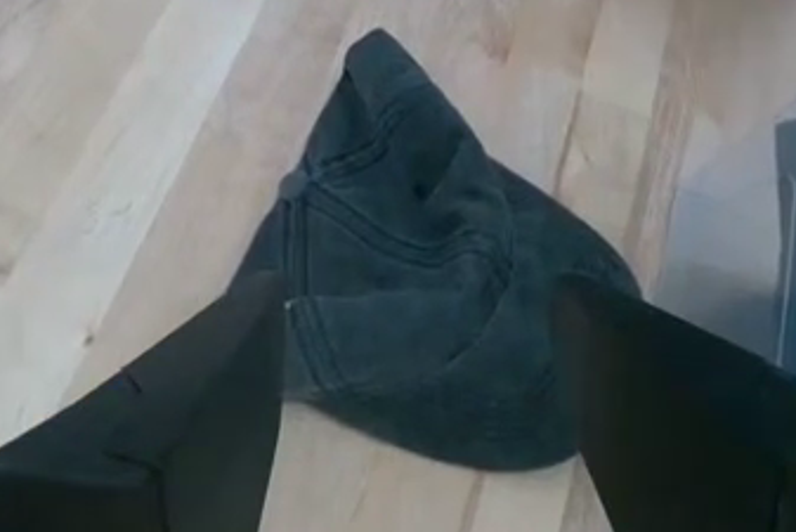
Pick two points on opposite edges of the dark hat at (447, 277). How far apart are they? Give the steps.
Real span: about 13.6 cm
Edges: (371, 435), (501, 167)
Apparent span = sqrt((501 - 371)^2 + (435 - 167)^2) = 298 px
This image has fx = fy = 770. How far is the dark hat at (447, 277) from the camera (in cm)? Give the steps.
Distance = focal length * real span / apparent span = 770 * 13.6 / 298 = 35.1 cm
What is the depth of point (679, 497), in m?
0.073
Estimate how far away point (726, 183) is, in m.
0.443
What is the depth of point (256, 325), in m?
0.088
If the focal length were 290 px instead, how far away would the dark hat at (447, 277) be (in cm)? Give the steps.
Distance = focal length * real span / apparent span = 290 * 13.6 / 298 = 13.2 cm
